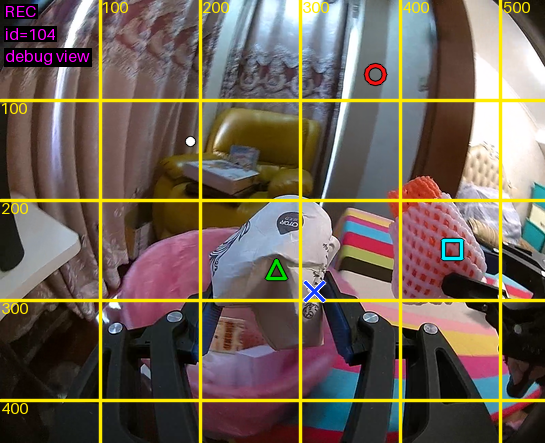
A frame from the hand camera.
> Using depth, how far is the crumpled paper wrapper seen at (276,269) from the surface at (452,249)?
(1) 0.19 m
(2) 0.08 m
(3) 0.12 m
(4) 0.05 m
3
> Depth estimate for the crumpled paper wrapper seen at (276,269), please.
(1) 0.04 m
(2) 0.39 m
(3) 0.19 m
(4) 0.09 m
4
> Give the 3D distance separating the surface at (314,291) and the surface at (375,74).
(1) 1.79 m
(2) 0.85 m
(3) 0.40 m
1
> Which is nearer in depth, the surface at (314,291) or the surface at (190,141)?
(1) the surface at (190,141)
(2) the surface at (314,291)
2
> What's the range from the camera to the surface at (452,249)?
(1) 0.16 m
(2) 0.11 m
2
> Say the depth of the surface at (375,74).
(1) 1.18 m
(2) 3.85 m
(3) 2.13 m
1
